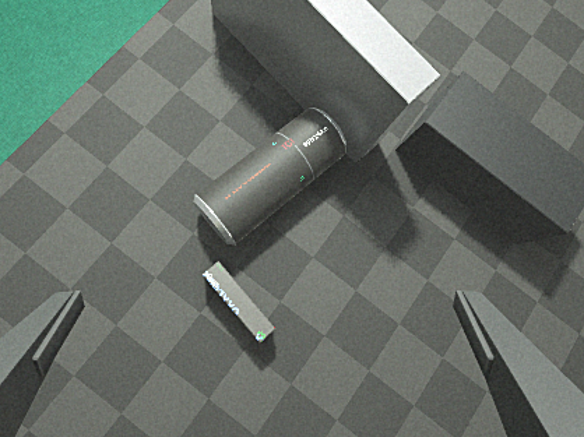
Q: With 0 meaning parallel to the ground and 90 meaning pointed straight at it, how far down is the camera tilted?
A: 78°
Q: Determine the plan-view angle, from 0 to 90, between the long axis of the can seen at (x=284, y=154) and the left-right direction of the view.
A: 41°
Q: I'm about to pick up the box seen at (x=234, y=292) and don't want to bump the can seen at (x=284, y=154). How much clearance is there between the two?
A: 16 millimetres
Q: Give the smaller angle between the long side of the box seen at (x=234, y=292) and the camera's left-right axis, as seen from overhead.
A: 49°
